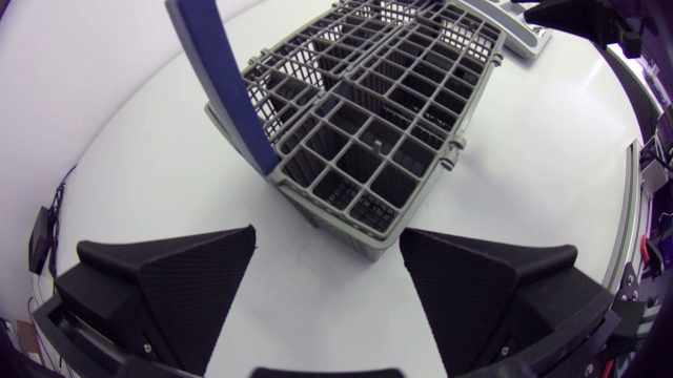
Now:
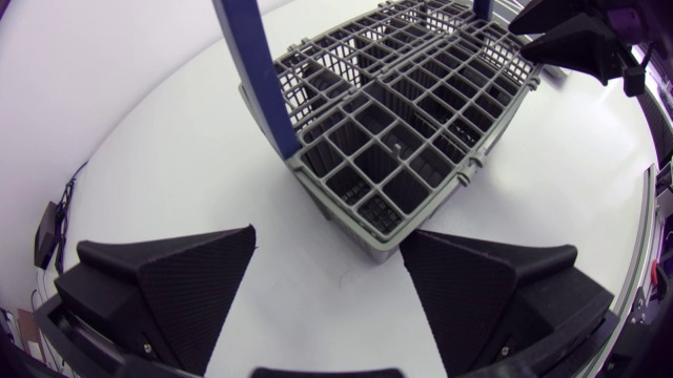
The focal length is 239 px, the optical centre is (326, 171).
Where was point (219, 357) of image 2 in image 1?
hidden
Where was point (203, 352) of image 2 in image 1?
on the gripper
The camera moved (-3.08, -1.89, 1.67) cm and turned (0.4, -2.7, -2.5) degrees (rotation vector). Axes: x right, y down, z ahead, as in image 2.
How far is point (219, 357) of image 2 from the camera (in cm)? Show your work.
Match in image 1: hidden, so can't triangulate
Estimated depth: about 17.1 cm
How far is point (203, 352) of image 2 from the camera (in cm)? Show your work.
Match in image 1: it moves with the camera, so can't triangulate
Estimated depth: about 5.4 cm
